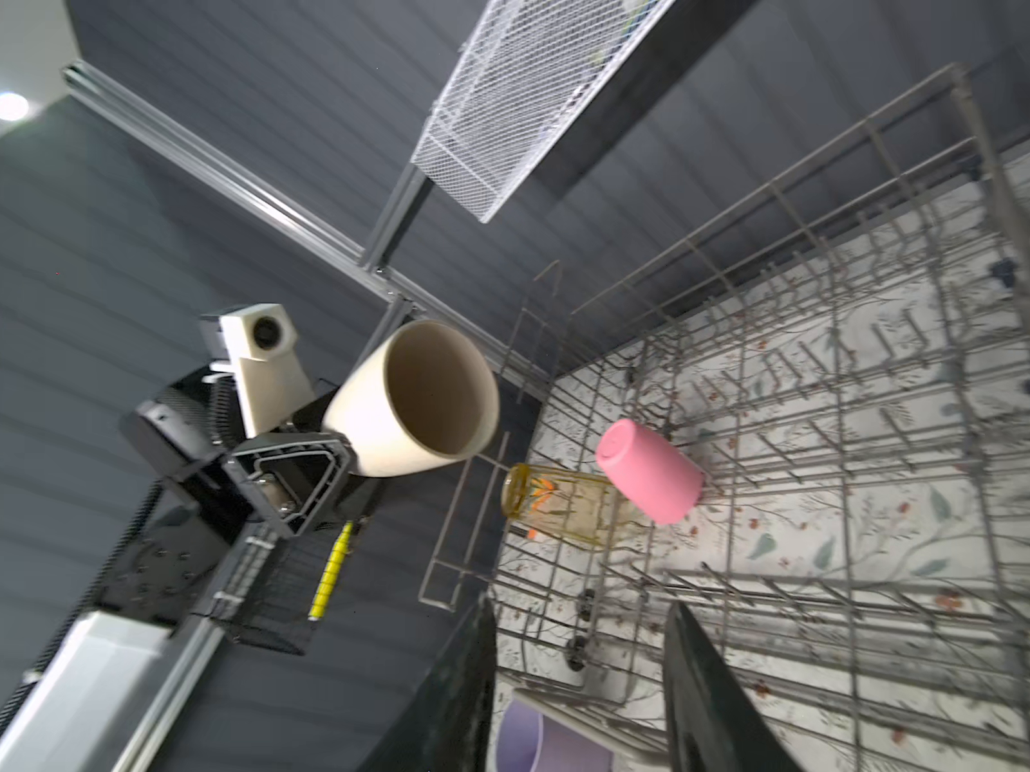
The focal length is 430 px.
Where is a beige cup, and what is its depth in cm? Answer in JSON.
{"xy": [414, 408], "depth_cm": 29.0}
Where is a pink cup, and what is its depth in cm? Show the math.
Location: (646, 468)
Opposite edges: (606, 432), (690, 507)
Apparent span = √((690 - 606)² + (507 - 432)²) = 113 px
Physical span ≈ 11.8 cm
Depth = focal length · physical span / apparent span = 430 · 11.8 / 113 = 44.9 cm
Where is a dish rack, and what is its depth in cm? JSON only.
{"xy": [904, 564], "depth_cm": 33.8}
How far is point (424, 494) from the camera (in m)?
0.856
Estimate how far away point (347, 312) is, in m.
0.852
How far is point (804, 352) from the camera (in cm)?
51.0
